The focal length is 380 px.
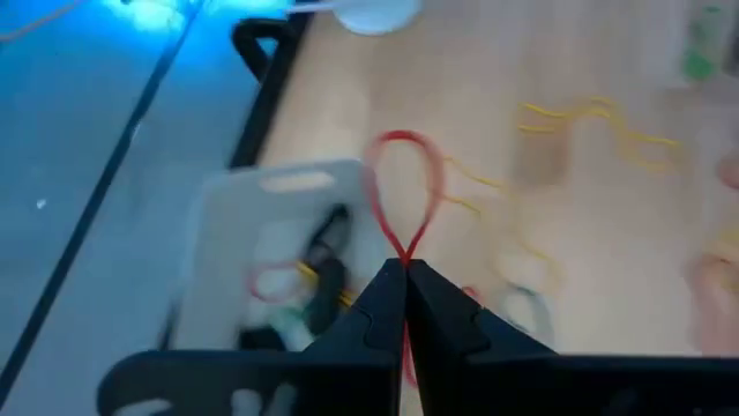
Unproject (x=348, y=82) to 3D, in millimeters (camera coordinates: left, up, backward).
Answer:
(26, 138, -399)

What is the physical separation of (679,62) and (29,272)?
5.127 ft

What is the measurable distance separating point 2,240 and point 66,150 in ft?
1.103

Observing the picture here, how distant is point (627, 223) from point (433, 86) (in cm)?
20.9

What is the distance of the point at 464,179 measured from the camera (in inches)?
12.90

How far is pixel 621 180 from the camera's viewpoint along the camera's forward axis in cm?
29.6

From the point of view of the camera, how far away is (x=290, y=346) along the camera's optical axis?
0.991 ft

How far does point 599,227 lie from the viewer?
28.7 cm

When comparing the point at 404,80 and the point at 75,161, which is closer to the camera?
the point at 404,80

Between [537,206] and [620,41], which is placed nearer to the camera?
[537,206]

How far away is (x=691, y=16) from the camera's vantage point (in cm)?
33.6

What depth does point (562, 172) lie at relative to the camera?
310 millimetres

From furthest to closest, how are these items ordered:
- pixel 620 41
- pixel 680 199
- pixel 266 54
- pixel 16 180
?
pixel 16 180
pixel 266 54
pixel 620 41
pixel 680 199

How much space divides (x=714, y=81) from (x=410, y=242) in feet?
0.942

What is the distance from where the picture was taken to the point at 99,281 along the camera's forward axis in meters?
1.072

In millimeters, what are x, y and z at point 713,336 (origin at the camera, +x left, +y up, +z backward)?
(-225, -83, -245)

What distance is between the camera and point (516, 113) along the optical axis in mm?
340

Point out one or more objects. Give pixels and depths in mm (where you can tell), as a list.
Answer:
- red band (407, 198)
- bin (271, 250): 339 mm
